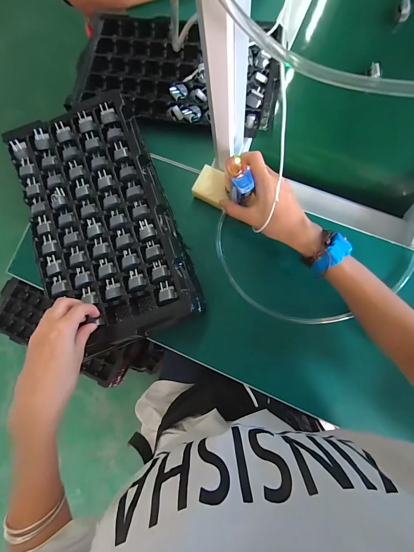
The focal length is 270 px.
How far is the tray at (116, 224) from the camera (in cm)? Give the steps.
Edges: (55, 117), (141, 337)
Physical span ≈ 35.8 cm
Span in pixels = sqrt((141 - 55)^2 + (337 - 117)^2) = 236 px
Distance = focal length * physical span / span in pixels = 270 * 35.8 / 236 = 41.0 cm
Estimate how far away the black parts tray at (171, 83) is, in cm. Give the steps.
Edges: (78, 60), (278, 91)
Physical span ≈ 35.5 cm
Span in pixels = sqrt((278 - 78)^2 + (91 - 60)^2) = 202 px
Distance = focal length * physical span / span in pixels = 270 * 35.5 / 202 = 47.5 cm
